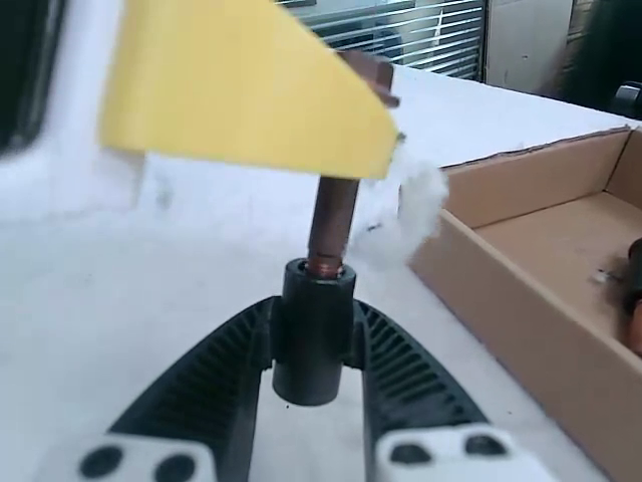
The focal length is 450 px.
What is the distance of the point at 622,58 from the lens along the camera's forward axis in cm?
127.3

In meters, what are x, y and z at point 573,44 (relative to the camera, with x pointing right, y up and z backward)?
(0.684, 0.551, -1.273)

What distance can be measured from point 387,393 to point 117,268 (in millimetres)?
180

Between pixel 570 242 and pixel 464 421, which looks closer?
pixel 464 421

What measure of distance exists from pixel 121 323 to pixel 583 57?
151.9cm

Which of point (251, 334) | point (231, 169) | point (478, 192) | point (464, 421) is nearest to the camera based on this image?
point (464, 421)

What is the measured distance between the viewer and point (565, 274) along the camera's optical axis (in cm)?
22.2

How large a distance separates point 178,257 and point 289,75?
0.604ft

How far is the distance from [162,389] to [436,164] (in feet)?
0.90

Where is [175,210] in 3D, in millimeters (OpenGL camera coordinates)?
(-92, 18, -269)

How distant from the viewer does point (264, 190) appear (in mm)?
292

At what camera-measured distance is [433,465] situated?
0.07 metres

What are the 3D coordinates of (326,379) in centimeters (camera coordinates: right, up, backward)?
(-0.1, -3.6, -11.8)

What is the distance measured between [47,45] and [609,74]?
1589 millimetres

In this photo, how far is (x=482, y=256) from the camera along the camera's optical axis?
175 mm

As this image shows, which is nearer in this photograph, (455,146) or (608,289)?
(608,289)

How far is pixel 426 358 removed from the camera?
0.10 m

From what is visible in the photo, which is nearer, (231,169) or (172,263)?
(172,263)

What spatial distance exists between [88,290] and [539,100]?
1.347ft

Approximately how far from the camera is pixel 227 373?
9.2 cm

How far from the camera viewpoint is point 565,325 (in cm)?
14.8

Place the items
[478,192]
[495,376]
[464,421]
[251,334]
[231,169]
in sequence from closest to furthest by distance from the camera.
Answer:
[464,421] → [251,334] → [495,376] → [478,192] → [231,169]

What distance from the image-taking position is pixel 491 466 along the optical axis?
0.07 metres
